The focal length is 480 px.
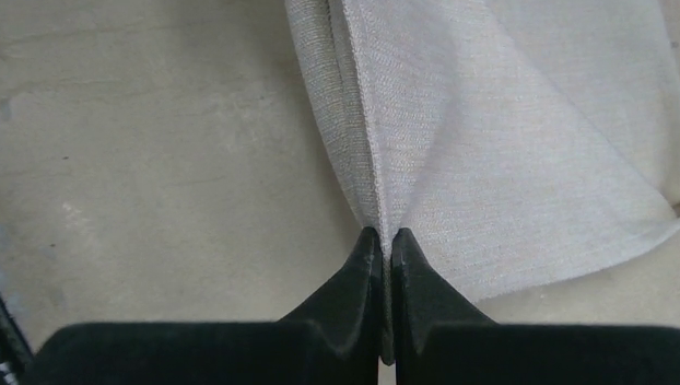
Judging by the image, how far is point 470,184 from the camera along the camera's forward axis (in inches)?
8.53

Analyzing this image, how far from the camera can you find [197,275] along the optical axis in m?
0.228

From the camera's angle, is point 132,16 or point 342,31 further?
point 132,16

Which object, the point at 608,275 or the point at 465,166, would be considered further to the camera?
the point at 608,275

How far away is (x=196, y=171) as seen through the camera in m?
0.232

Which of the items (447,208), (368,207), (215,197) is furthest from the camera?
(215,197)

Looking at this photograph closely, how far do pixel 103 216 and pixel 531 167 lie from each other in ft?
0.669

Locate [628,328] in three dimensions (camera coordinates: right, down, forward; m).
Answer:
(0.021, 0.010, 0.033)

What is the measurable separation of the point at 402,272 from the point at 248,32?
0.178 m

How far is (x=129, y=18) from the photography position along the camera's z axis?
23.5cm

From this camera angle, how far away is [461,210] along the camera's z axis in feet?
0.700

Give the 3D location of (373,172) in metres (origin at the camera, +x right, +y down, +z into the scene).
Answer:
(0.010, -0.006, 0.139)

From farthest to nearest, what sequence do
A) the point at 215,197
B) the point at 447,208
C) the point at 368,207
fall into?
the point at 215,197 → the point at 447,208 → the point at 368,207

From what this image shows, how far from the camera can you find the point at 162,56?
0.235 metres

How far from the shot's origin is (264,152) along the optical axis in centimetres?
23.6

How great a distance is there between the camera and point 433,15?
8.45 inches

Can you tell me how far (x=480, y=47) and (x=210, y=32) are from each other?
0.435 ft

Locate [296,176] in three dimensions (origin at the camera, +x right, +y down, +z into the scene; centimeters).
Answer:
(-2.0, -0.8, 23.6)

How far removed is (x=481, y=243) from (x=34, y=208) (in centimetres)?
20.1

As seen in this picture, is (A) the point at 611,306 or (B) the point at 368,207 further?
(A) the point at 611,306

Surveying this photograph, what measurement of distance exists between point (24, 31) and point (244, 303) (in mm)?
159

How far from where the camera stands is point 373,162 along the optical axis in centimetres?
14.0

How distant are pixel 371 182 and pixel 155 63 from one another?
0.148 meters
